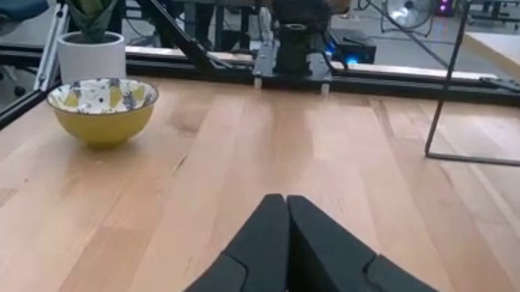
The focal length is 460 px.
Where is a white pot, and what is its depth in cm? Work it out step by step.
Location: (89, 55)
Edge pixels: (58, 59), (126, 52)
Size in pixels = √((126 - 58)² + (59 - 52)²) = 68 px
Physical size ≈ 9.6 cm
Depth = focal length × physical size / size in pixels = 460 × 9.6 / 68 = 64.9 cm
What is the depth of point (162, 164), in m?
0.518
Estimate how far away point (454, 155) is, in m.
0.571
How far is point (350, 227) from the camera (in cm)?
43.3
